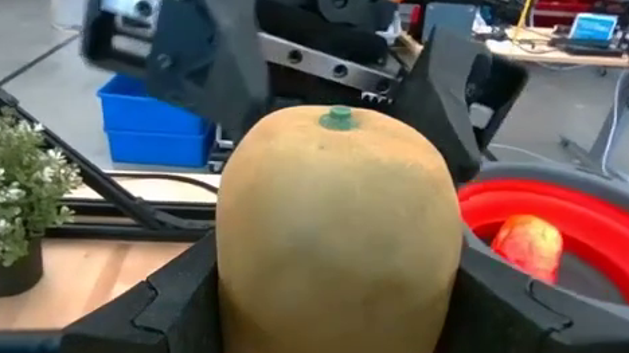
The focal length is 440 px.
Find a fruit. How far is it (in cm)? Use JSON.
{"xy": [339, 238], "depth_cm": 7.0}
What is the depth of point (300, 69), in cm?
17.7
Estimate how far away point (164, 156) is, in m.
2.43
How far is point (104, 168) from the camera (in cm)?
240.4
